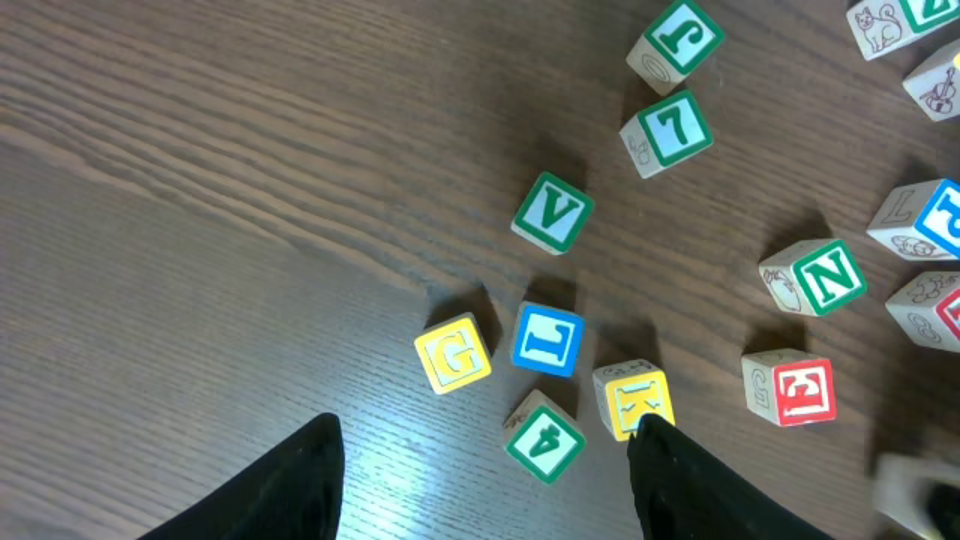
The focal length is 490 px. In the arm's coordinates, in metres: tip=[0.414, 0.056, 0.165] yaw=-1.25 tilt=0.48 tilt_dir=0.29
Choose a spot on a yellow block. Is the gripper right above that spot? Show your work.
Yellow block: pixel (452, 350)
Spot straight below the gripper: (476, 347)
Offset right in the picture ≈ -0.012 m
Offset up in the picture ≈ -0.001 m
Picture right, in the arm's axes = (cos(yaw), sin(yaw)) = (cos(-1.25), sin(-1.25)) = (0.315, -0.949)
Picture up, in the arm's axes = (-sin(yaw), cos(yaw)) = (0.949, 0.315)
Move = offset right × picture right + offset up × picture up = -0.012 × (0.315, -0.949) + (-0.001) × (0.949, 0.315) = (-0.005, 0.011) m
Goal = tip + move = (0.414, 0.056) + (-0.005, 0.011) = (0.409, 0.067) m
Distance to move = √((-0.005)² + 0.011²) = 0.012 m
Lined up (within 0.02 m)? 0.012 < 0.02, so yes
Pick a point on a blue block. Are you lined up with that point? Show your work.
Blue block: pixel (548, 338)
Spot straight below the gripper: (476, 347)
Offset right in the picture ≈ 0.034 m
Offset up in the picture ≈ 0.005 m
Picture right, in the arm's axes = (cos(yaw), sin(yaw)) = (cos(-1.25), sin(-1.25)) = (0.315, -0.949)
Picture up, in the arm's axes = (-sin(yaw), cos(yaw)) = (0.949, 0.315)
Move = offset right × picture right + offset up × picture up = 0.034 × (0.315, -0.949) + 0.005 × (0.949, 0.315) = (0.015, -0.031) m
Goal = tip + move = (0.414, 0.056) + (0.015, -0.031) = (0.429, 0.025) m
Distance to move = √(0.015² + (-0.031)²) = 0.034 m
Lined up (within 0.02 m)? 0.034 ≥ 0.02, so no
